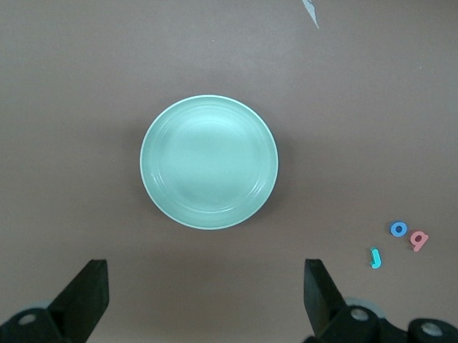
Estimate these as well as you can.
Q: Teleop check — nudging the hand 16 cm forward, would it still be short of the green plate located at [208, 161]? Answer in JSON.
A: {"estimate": true}
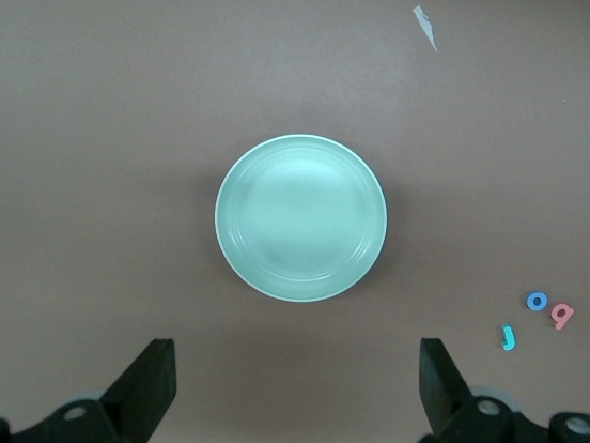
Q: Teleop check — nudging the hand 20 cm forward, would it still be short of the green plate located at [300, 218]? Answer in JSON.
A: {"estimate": true}
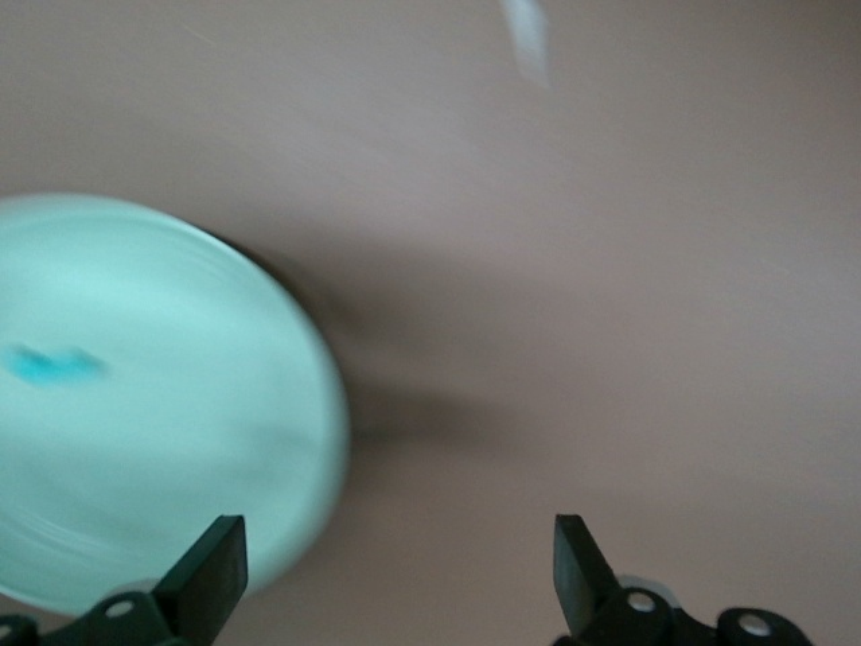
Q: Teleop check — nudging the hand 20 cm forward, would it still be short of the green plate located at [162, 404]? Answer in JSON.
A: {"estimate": false}
